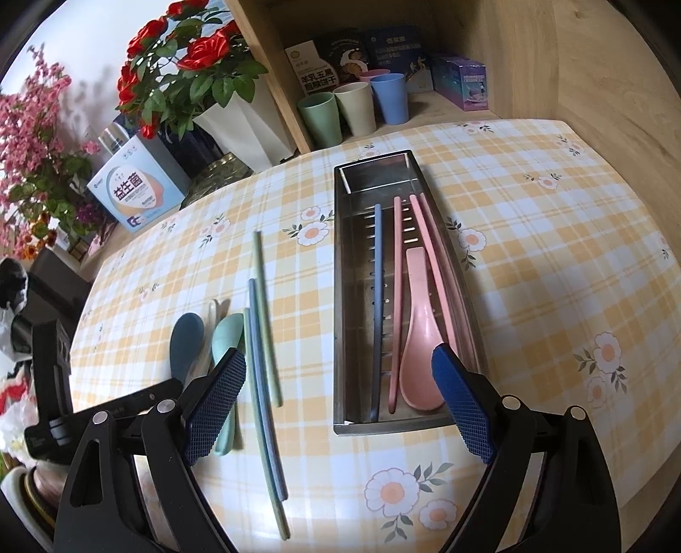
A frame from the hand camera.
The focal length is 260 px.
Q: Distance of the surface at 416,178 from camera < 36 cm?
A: yes
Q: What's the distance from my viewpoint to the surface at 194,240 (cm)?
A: ~38.9 cm
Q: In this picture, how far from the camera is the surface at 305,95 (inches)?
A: ~19.6 in
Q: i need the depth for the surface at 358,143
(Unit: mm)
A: ~402 mm
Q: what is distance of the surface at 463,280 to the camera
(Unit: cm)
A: ~16.8 cm
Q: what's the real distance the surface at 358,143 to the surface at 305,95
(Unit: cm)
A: ~24.8 cm
